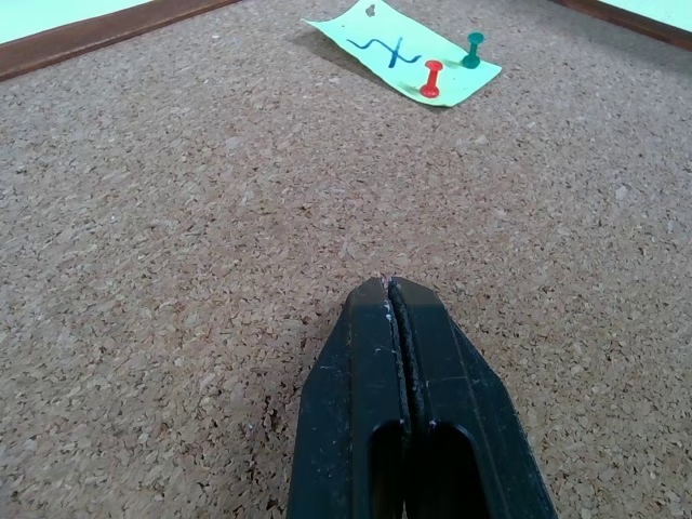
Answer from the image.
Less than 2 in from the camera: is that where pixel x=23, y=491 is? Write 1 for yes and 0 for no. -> 0
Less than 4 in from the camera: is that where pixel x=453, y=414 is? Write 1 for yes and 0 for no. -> 1
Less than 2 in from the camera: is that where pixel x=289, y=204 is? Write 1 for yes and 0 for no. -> 0
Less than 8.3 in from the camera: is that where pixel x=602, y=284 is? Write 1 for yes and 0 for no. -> 1
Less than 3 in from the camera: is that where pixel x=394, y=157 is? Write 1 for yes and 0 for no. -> 0
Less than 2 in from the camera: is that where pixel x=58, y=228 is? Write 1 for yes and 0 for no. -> 0
